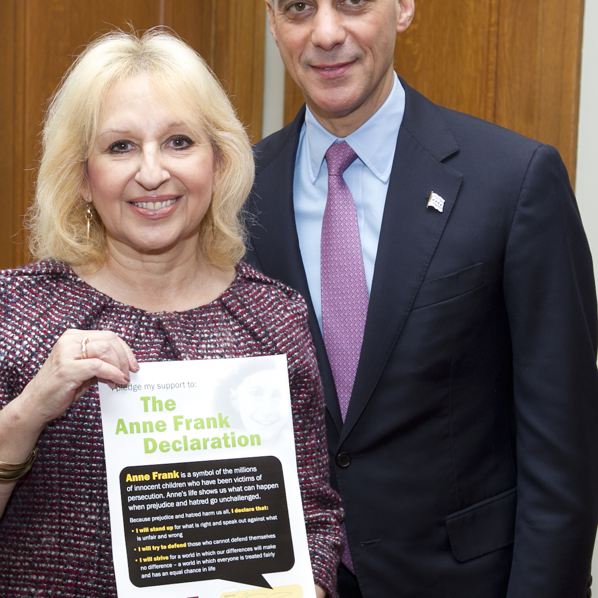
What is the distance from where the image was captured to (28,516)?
51.6 inches

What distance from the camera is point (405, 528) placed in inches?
66.2

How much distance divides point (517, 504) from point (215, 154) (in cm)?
85

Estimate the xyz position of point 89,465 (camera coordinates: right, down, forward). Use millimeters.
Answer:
(-303, 241, 1310)

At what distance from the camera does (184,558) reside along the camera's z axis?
1.26 m

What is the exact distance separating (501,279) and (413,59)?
6.20 feet

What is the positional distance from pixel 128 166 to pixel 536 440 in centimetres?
87

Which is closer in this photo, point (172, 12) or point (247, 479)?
point (247, 479)

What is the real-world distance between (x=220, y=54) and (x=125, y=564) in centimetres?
310

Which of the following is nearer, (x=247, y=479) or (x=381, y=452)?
(x=247, y=479)

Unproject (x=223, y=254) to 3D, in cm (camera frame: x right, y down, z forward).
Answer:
(-13, -8, 158)

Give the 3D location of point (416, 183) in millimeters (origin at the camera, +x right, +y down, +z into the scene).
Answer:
(220, -216, 1715)

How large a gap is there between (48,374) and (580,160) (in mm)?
2150

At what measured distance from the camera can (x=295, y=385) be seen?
1467mm

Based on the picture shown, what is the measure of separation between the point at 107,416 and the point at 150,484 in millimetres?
112

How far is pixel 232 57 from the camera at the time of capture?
3.93m

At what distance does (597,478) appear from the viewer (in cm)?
171

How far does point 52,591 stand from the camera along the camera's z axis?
1.30 m

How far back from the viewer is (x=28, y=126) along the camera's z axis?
11.5ft

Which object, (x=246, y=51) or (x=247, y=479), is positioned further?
(x=246, y=51)

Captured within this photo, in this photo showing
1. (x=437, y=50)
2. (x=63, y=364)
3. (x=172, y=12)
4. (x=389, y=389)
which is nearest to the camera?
(x=63, y=364)

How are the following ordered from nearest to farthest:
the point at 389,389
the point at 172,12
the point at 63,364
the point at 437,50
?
the point at 63,364, the point at 389,389, the point at 437,50, the point at 172,12

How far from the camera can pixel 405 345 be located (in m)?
1.65
